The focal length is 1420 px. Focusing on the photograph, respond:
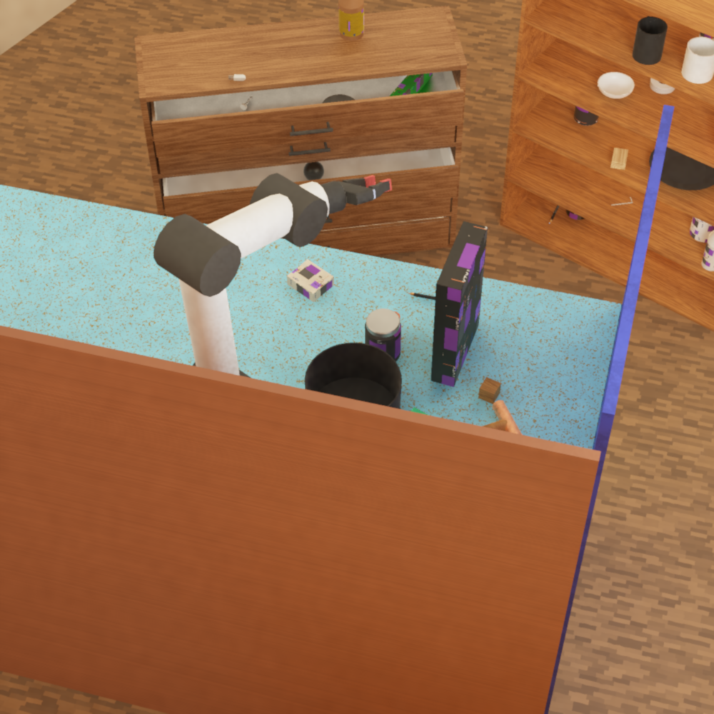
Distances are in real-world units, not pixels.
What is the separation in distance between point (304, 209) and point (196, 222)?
0.29 m

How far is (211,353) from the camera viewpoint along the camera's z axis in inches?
106.11

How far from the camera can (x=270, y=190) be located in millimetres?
2782

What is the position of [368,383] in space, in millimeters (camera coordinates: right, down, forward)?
(24, 57, 3049)

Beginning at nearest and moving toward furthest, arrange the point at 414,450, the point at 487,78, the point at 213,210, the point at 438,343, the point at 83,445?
the point at 414,450 → the point at 83,445 → the point at 438,343 → the point at 213,210 → the point at 487,78

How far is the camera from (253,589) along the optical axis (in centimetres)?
287.4

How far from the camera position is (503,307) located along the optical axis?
319.0 centimetres

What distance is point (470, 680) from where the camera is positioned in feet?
9.59

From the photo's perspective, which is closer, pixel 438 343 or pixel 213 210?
pixel 438 343

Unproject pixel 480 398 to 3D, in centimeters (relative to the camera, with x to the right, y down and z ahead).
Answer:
(26.2, 8.9, 302.6)

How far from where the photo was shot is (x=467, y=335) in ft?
9.96

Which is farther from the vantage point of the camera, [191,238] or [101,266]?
[101,266]

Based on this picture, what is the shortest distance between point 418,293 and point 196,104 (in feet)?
3.77

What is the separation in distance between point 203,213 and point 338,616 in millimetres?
1575

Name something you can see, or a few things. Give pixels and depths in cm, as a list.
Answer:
- box (310, 280): 320.3 cm

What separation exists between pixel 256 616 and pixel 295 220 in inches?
32.90

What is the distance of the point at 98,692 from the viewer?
11.448 ft

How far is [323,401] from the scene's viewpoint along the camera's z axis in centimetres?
232.7
